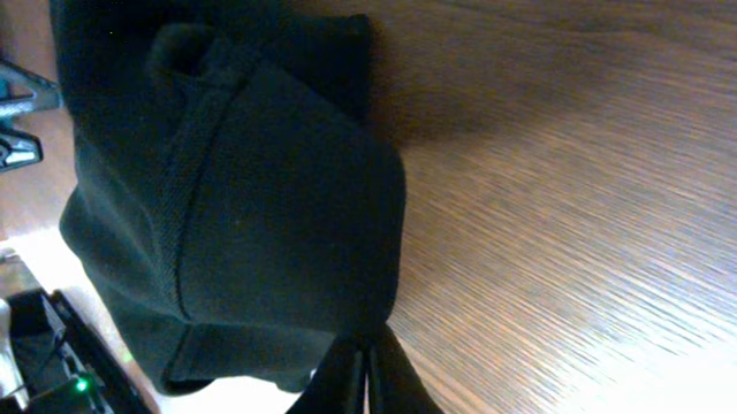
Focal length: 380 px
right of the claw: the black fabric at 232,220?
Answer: no
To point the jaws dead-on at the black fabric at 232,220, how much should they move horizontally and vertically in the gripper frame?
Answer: left by 3.4 centimeters, then up by 2.8 centimeters
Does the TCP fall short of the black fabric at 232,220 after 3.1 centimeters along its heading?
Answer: no
